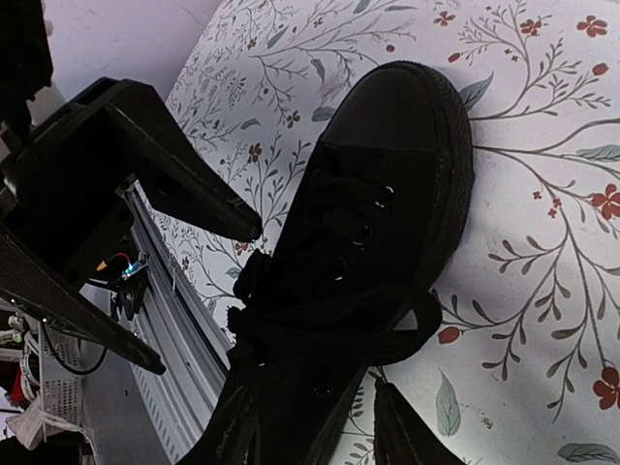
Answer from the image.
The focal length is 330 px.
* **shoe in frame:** Yes.
